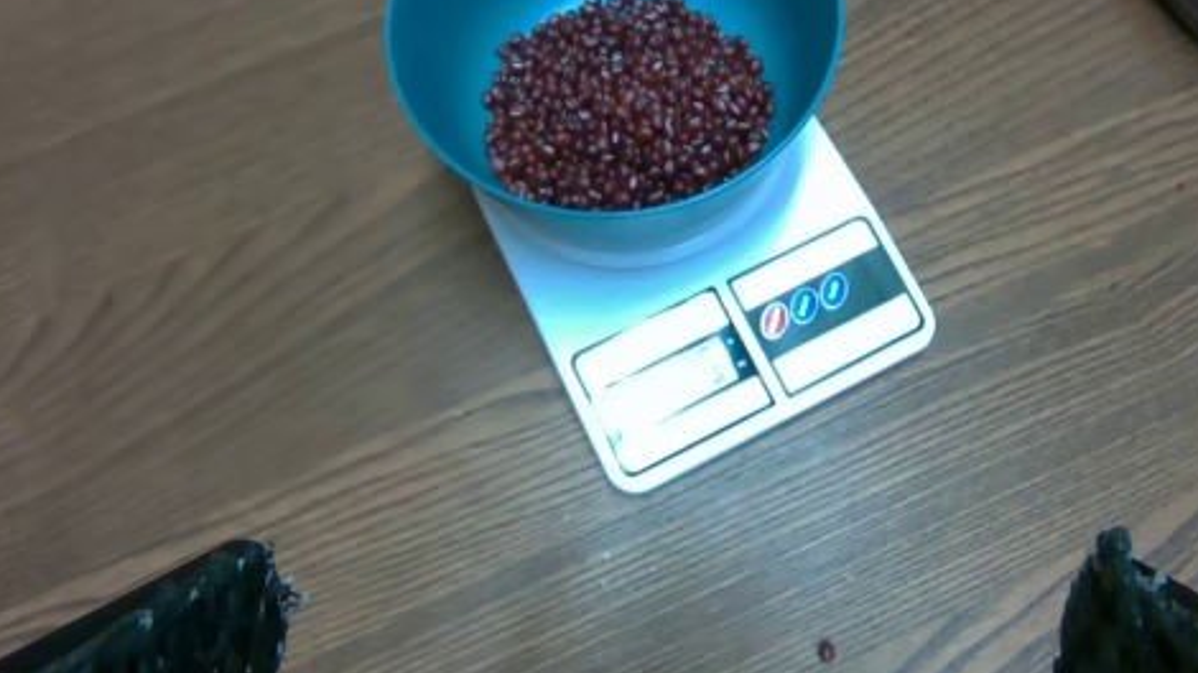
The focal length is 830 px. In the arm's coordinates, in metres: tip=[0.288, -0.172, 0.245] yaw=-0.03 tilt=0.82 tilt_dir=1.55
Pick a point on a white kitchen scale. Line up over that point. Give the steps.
White kitchen scale: at (745, 335)
Where the gripper would land: (686, 603)
Offset right in the picture: about 0.024 m
Offset up in the picture: about 0.106 m
Picture right, in the arm's axes = (cos(yaw), sin(yaw)) = (cos(-0.03), sin(-0.03)) = (1.000, -0.030)
Picture up, in the arm's axes = (-sin(yaw), cos(yaw)) = (0.030, 1.000)
Move = offset right * picture right + offset up * picture up = 0.024 * (1.000, -0.030) + 0.106 * (0.030, 1.000) = (0.027, 0.105) m
Goal = tip + move = (0.288, -0.172) + (0.027, 0.105) = (0.315, -0.067) m
Distance to move = sqrt(0.027^2 + 0.105^2) = 0.108 m
Lined up before the move (within 0.02 m)? 0.108 >= 0.02, so no
